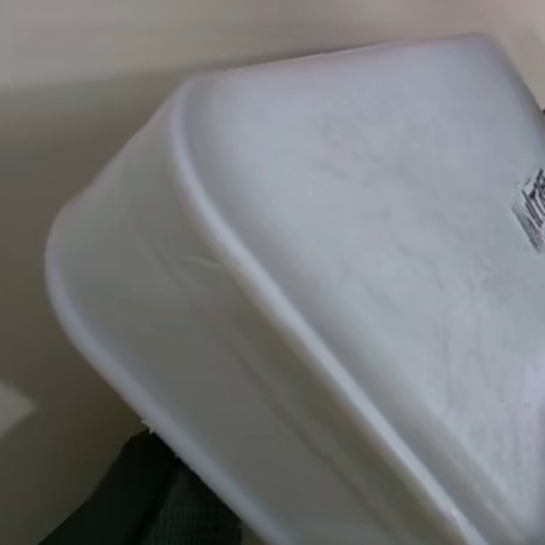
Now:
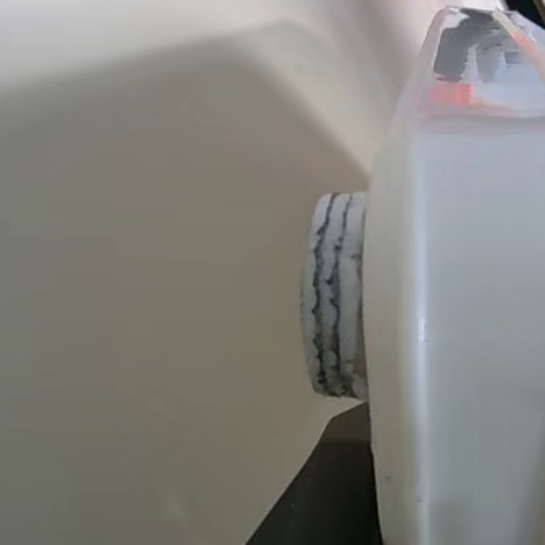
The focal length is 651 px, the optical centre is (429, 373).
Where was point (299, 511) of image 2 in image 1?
on the gripper
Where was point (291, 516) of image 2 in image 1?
on the gripper
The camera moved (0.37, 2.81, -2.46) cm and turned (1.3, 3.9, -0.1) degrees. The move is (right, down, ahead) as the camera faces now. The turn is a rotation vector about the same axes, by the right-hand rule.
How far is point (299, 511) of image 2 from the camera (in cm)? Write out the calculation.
Match in image 1: it moves with the camera, so can't triangulate
Estimated depth ≈ 6.5 cm
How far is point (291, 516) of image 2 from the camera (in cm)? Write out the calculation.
Match in image 1: it moves with the camera, so can't triangulate
Estimated depth ≈ 6.4 cm
